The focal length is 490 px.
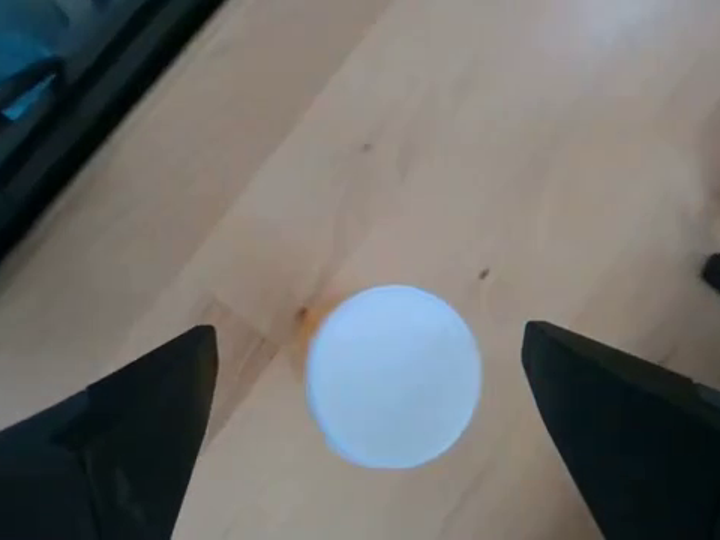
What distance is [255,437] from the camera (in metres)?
0.180

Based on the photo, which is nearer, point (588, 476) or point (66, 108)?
point (588, 476)

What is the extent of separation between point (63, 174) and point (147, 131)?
3.5 cm

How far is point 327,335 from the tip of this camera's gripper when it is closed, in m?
0.015

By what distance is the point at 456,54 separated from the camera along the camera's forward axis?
8.19 inches

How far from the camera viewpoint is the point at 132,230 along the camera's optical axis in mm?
176

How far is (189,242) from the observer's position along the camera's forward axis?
180 millimetres

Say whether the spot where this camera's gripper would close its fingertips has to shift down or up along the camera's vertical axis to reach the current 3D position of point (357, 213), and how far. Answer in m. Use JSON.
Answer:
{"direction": "up", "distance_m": 0.041}

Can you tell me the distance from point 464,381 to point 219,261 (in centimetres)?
10.2

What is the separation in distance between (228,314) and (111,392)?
111 mm

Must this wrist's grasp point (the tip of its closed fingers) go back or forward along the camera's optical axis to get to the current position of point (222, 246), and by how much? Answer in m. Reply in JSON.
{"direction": "forward", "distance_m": 0.073}

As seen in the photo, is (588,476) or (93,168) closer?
(588,476)

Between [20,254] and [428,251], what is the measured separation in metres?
0.153

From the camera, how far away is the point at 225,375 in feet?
0.589

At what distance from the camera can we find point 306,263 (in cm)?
18.9

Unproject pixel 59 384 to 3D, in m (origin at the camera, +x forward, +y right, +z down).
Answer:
(0.167, -0.108, 0.041)

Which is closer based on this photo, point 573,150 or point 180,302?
point 180,302

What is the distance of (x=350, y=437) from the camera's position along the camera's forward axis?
118mm

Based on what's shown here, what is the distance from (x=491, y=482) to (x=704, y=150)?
17.7 centimetres

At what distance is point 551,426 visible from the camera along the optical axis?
0.100 meters

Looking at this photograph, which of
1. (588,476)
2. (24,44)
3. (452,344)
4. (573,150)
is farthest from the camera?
(573,150)

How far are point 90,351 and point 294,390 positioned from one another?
7.6 cm

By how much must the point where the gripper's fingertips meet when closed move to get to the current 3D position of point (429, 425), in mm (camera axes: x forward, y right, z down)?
(13, 14, 20)

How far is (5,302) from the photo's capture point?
0.166 meters

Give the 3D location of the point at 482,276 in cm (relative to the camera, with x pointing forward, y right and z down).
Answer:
(20.4, 5.0, 0.3)

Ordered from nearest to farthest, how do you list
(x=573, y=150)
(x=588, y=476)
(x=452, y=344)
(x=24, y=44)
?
(x=588, y=476)
(x=452, y=344)
(x=24, y=44)
(x=573, y=150)

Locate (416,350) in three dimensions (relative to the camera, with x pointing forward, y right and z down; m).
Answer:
(0.125, 0.014, 0.020)
